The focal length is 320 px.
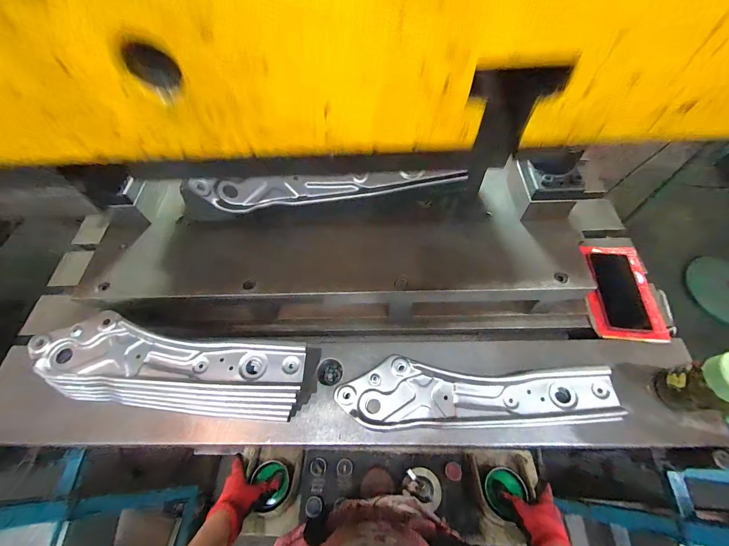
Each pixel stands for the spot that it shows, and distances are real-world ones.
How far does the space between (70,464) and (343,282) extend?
32.47 inches

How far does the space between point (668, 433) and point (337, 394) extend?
1.745 feet

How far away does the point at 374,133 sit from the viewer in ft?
0.50

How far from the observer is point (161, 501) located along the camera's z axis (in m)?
1.05

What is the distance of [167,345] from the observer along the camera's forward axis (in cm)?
52.1

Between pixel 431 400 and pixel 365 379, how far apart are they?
0.368 feet

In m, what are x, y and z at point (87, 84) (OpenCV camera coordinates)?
(-0.115, -0.078, 0.131)

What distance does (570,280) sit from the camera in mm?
486

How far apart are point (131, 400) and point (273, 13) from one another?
63.1 cm

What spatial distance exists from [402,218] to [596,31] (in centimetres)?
41.3

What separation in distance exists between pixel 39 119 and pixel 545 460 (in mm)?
1740

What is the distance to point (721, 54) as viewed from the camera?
12.2 centimetres

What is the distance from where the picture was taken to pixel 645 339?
1.830ft

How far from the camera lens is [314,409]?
0.54 meters

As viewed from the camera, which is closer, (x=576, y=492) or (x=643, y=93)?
(x=643, y=93)

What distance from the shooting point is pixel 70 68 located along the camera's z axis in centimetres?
12.6

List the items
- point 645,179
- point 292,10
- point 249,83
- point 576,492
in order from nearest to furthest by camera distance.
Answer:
point 292,10 → point 249,83 → point 576,492 → point 645,179

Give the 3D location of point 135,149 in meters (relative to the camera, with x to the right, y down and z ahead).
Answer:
(-0.115, -0.062, 0.158)

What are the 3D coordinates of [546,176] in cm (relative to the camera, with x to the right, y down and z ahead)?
(27.8, -14.7, 48.3)

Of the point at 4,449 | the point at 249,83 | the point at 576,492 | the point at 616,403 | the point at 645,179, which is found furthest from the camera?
the point at 645,179

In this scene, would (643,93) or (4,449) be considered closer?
(643,93)

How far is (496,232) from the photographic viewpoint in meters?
0.54

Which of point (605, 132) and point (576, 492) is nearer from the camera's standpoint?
point (605, 132)
